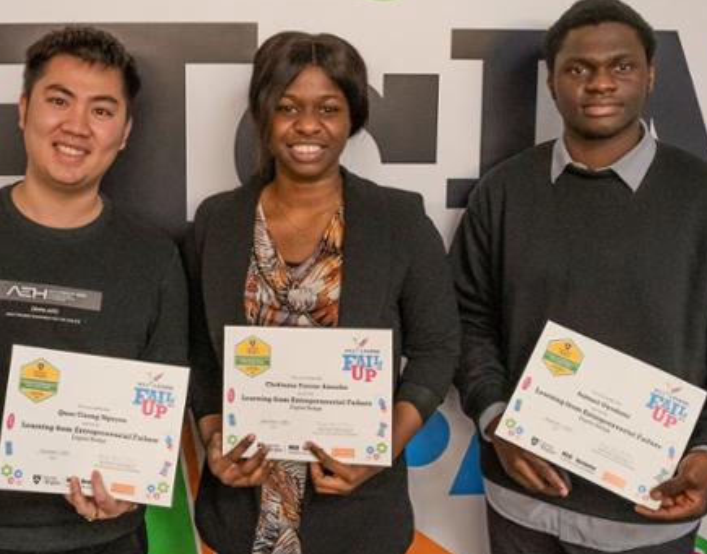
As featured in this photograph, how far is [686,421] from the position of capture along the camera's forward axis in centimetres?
153

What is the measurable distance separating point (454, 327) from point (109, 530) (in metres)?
0.80

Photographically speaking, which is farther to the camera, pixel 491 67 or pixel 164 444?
pixel 491 67

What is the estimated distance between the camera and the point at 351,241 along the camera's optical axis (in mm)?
1570

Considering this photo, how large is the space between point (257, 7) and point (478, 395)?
1.07m

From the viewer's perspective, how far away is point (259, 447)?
5.00 ft

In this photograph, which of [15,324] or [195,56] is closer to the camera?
[15,324]

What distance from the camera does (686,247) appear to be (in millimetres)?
1585

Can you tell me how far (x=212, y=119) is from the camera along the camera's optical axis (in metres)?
1.95

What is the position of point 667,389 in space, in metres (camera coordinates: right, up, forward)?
(0.61, -0.22, 1.53)

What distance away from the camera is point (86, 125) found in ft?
4.97

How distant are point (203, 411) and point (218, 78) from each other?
832 millimetres

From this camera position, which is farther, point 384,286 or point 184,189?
point 184,189

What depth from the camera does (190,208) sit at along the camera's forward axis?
200cm

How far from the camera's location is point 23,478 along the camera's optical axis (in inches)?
57.3

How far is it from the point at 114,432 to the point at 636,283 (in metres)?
1.07

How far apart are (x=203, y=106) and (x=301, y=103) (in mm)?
488

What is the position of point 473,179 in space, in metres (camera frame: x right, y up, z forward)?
(0.31, 0.25, 2.01)

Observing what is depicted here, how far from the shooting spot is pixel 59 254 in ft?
4.90

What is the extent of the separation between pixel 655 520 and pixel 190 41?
152 cm

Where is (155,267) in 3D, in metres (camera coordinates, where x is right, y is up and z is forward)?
(-0.40, 0.02, 1.56)
